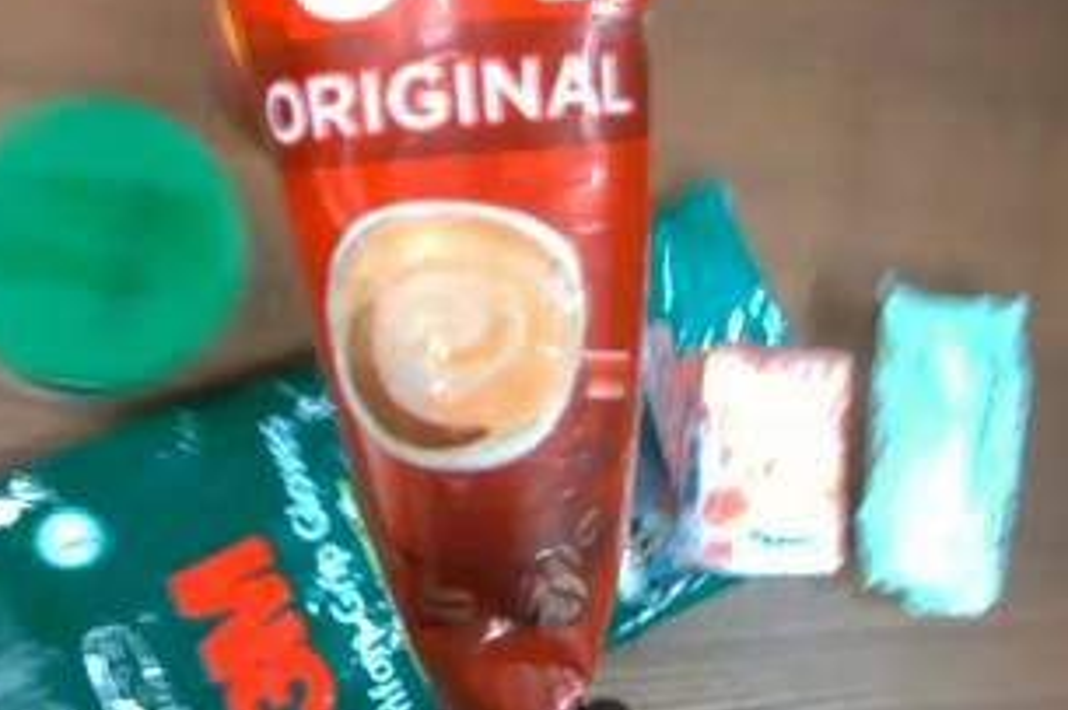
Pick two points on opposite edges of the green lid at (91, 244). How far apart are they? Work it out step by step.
True size ≈ 6.6 cm
Edges: (91, 99), (91, 393)
Size in pixels = 393 - 99 = 294 px
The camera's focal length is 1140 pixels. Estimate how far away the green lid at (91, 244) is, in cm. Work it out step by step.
Depth = focal length × true size / size in pixels = 1140 × 6.6 / 294 = 25.6 cm
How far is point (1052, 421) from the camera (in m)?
0.50
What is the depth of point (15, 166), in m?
0.25
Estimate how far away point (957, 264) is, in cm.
48.3
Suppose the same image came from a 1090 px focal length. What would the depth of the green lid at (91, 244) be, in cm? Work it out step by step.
Depth = focal length × true size / size in pixels = 1090 × 6.6 / 294 = 24.5 cm
